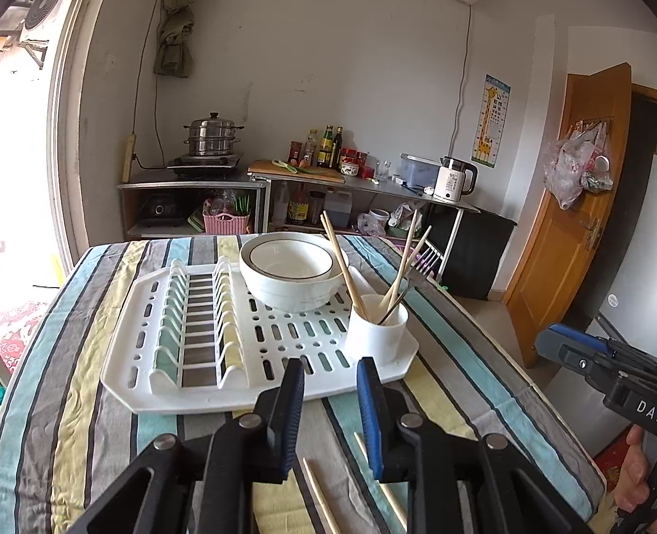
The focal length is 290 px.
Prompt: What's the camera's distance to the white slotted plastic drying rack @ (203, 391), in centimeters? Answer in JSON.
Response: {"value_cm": 25}

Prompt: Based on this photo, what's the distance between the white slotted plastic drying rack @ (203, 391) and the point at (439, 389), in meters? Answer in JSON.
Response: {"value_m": 0.28}

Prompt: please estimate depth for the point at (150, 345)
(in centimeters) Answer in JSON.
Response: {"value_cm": 29}

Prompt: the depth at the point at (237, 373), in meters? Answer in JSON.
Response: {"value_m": 0.26}

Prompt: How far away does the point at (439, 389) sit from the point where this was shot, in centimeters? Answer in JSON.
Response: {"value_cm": 32}

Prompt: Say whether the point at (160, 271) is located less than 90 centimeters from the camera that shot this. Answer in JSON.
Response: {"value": true}

